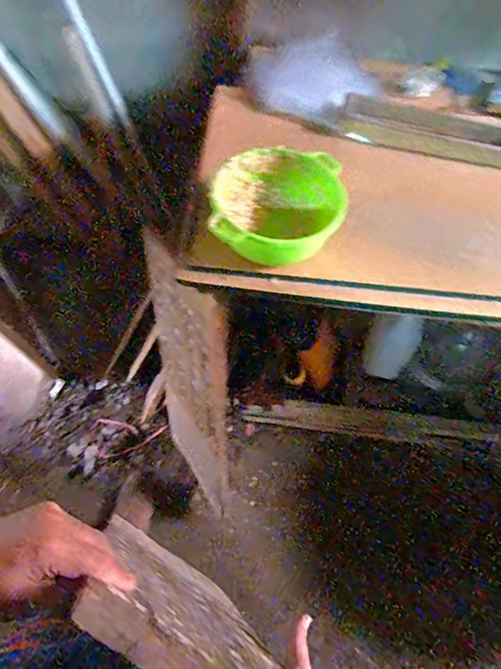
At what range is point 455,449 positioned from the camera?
4.014 feet

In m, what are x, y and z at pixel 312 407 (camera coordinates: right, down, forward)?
(0.194, 0.227, 1.331)

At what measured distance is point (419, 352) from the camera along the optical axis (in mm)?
1253

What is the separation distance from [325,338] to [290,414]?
0.869ft

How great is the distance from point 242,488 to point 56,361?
0.875 m

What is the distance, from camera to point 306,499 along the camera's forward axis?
125.0 centimetres

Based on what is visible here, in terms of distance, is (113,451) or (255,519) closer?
(255,519)

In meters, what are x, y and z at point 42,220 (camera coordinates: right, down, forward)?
(-0.776, -0.424, 1.585)

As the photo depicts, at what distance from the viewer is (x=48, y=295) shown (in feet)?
5.458

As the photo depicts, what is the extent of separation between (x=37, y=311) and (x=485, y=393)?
1585mm

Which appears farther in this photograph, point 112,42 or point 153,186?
point 153,186

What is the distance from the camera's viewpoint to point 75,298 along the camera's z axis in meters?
1.673

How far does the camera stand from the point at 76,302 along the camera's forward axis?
66.05 inches

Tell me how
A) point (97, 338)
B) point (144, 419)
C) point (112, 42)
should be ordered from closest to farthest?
point (112, 42)
point (144, 419)
point (97, 338)

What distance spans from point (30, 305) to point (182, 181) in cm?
78.5

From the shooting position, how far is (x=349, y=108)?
0.899m

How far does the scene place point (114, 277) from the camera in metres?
1.667

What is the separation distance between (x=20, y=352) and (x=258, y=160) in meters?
1.365

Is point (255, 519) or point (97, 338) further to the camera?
point (97, 338)

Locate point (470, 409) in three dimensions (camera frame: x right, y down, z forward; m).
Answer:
(0.618, 0.210, 1.193)

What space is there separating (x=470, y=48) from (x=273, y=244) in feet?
2.910

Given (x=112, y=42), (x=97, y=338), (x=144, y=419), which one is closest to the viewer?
(x=112, y=42)

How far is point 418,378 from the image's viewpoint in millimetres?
1246
